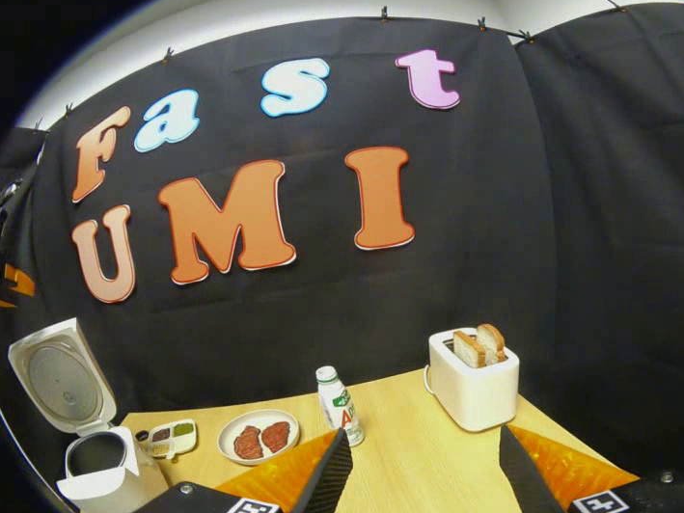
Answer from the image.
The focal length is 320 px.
Which is the more faraway one, the spot at (567, 387) or the table at (416, 453)?

My answer is the spot at (567, 387).

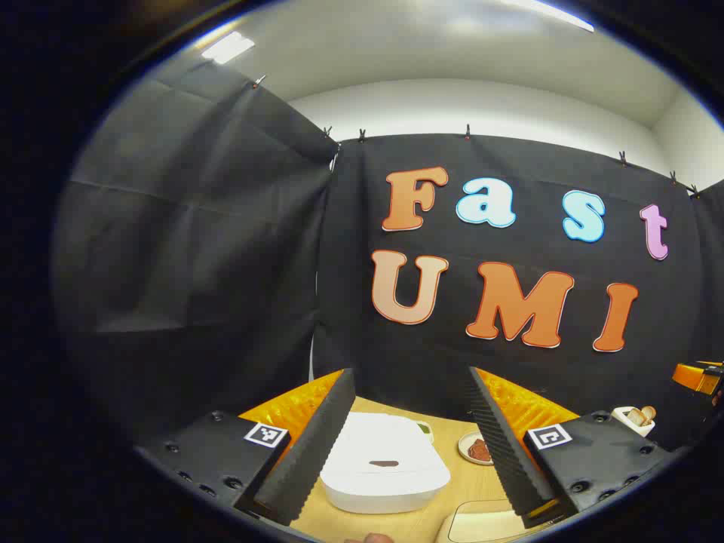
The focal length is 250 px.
Which is the more faraway one, the spot at (232, 372) or the spot at (556, 421)?

My answer is the spot at (232, 372).

